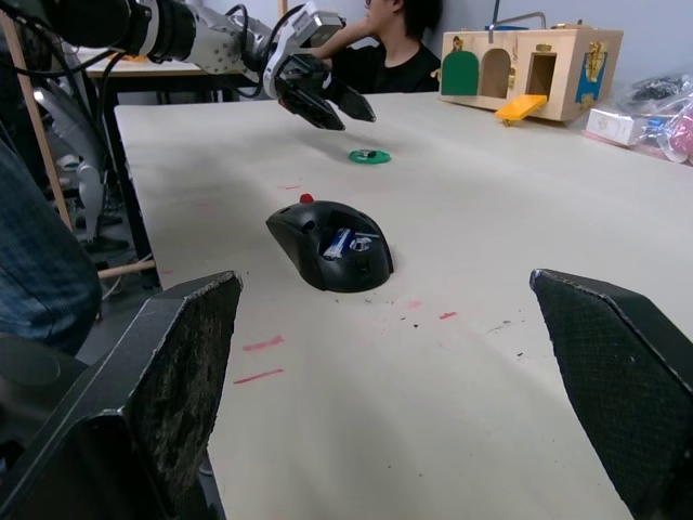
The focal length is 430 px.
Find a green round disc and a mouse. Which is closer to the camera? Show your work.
Green round disc: pixel (360, 156), depth ≈ 49.4 cm
Mouse: pixel (338, 249), depth ≈ 26.1 cm
Comparison: 26.1 < 49.4
Closer: mouse
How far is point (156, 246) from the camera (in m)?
0.301
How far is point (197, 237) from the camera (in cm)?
31.1
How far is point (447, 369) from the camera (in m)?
0.191
